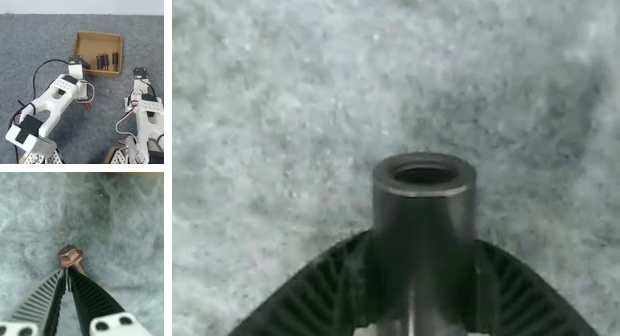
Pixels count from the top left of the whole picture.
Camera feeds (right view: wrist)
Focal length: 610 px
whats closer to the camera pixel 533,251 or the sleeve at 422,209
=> sleeve at 422,209
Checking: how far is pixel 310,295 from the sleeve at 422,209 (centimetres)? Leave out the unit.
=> 2.4
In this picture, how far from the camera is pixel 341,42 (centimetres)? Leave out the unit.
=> 12.7
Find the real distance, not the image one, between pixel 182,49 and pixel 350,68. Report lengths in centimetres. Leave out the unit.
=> 3.4
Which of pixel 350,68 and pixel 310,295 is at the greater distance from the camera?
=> pixel 350,68
